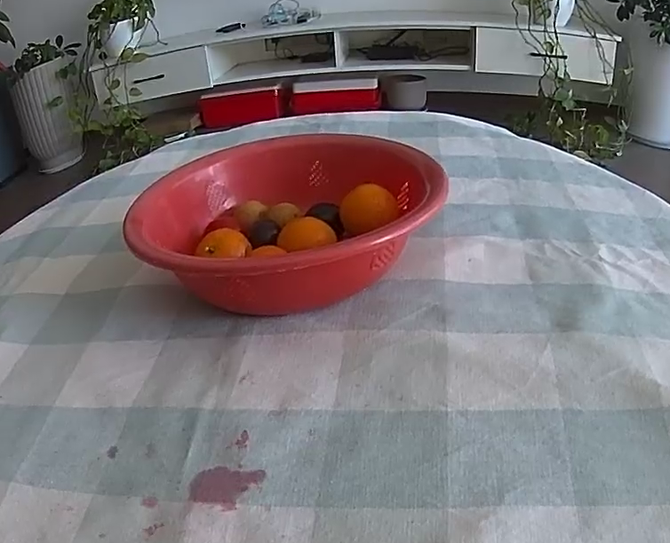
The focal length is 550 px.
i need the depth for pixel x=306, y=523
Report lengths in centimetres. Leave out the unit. 19.7
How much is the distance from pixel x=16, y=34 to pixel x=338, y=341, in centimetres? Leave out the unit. 267.5
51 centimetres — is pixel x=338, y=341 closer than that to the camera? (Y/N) Y
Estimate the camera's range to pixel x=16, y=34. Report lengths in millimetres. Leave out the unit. 2101
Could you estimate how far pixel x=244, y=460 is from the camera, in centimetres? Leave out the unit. 22.6
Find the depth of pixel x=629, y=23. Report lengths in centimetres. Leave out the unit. 174.1
